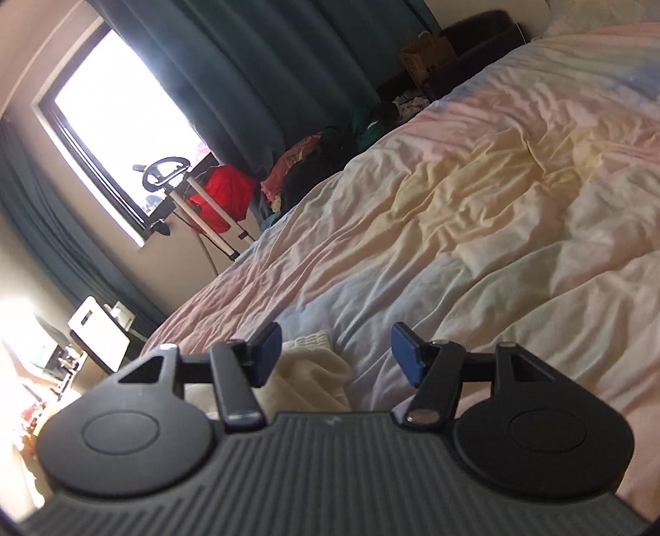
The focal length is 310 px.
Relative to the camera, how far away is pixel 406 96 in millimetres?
1549

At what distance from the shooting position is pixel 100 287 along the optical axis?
1.69 m

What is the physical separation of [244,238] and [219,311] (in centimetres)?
92.8

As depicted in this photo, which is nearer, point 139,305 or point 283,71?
point 283,71

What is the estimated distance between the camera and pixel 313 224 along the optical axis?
668 millimetres

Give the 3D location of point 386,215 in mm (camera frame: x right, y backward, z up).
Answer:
(83, -506, 68)

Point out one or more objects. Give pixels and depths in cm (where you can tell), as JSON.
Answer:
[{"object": "rumpled pastel quilt", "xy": [474, 198], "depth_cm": 38.9}, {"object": "red bag", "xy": [223, 193], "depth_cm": 143.1}, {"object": "bright window", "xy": [123, 106]}, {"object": "brown cardboard box", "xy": [426, 57], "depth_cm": 134.9}, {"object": "cream garment", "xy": [313, 371]}]

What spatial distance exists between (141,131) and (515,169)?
2.10 metres

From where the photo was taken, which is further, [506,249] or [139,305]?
[139,305]

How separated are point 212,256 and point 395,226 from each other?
1674 mm

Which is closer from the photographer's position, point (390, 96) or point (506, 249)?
point (506, 249)

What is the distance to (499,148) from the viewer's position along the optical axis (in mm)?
436

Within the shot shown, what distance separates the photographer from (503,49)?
39.44 inches

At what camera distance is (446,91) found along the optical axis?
1.05m

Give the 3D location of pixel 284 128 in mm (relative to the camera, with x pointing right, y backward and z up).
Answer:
(-298, -1647, 735)

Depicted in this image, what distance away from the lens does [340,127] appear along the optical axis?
1551 mm

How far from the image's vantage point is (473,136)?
49.7cm

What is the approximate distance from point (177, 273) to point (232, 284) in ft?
4.79
